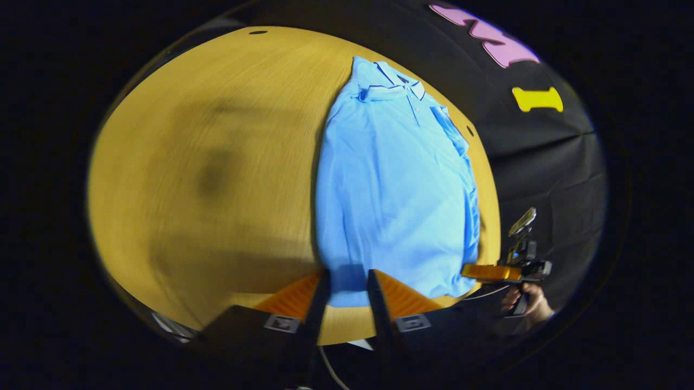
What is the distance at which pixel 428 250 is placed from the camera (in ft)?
0.672

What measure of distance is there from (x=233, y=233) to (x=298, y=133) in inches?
4.92

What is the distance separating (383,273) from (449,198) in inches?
8.04

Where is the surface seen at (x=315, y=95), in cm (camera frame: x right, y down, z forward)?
(-4.6, -15.6, 19.0)

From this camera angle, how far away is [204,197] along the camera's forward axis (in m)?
0.105

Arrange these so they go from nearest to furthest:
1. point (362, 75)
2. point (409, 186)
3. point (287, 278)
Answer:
1. point (287, 278)
2. point (409, 186)
3. point (362, 75)

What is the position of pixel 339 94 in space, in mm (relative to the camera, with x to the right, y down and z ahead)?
(-15, -161, 198)

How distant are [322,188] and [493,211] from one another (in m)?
0.606

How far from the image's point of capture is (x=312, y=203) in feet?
0.506

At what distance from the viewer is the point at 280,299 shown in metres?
0.086

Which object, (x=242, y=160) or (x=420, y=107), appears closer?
(x=242, y=160)

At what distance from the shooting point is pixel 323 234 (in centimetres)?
14.3

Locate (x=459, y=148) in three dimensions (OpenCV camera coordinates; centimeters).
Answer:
(26.7, -14.0, 35.4)

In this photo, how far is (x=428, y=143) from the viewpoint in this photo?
0.279 m

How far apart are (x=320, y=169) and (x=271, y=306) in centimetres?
13.4

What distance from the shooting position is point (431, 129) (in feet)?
1.021

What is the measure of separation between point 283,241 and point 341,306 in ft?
0.287

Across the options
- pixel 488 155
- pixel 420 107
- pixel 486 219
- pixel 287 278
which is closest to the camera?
pixel 287 278

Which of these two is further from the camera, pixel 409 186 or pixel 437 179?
pixel 437 179

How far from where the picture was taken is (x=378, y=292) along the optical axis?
105mm

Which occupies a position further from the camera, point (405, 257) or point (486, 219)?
point (486, 219)

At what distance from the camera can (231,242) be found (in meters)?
0.110

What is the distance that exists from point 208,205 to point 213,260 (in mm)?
51
